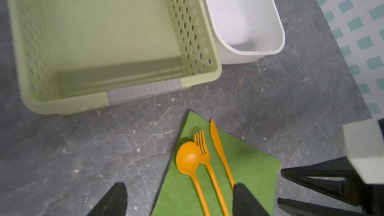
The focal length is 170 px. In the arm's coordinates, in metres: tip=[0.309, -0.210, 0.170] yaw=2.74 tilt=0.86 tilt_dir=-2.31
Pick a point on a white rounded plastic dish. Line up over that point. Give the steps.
White rounded plastic dish: at (235, 56)
Where the gripper would land: (134, 173)
Gap right in the image ≈ 0.145 m
Gap up in the image ≈ 0.167 m
Image right, in the arm's axes = (cos(yaw), sin(yaw)) = (cos(2.74), sin(2.74)) = (-0.920, 0.391)
Image up, in the arm's axes = (-sin(yaw), cos(yaw)) = (-0.391, -0.920)
Move = gap right * image right + gap up * image up = 0.145 * (-0.920, 0.391) + 0.167 * (-0.391, -0.920) = (-0.199, -0.097) m
Target = tip + move = (0.309, -0.210) + (-0.199, -0.097) = (0.110, -0.307) m
Distance to move = sqrt((-0.199)^2 + (-0.097)^2) = 0.221 m
Lined up before the move (within 0.02 m)? 0.221 >= 0.02, so no
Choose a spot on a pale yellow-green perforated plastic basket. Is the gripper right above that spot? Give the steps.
Pale yellow-green perforated plastic basket: at (184, 13)
Where the gripper would land: (134, 173)
Gap right in the image ≈ 0.054 m
Gap up in the image ≈ 0.221 m
Image right, in the arm's axes = (cos(yaw), sin(yaw)) = (cos(2.74), sin(2.74)) = (-0.920, 0.391)
Image up, in the arm's axes = (-sin(yaw), cos(yaw)) = (-0.391, -0.920)
Move = gap right * image right + gap up * image up = 0.054 * (-0.920, 0.391) + 0.221 * (-0.391, -0.920) = (-0.136, -0.182) m
Target = tip + move = (0.309, -0.210) + (-0.136, -0.182) = (0.173, -0.392) m
Distance to move = sqrt((-0.136)^2 + (-0.182)^2) = 0.227 m
Lined up (within 0.02 m)? 0.227 >= 0.02, so no
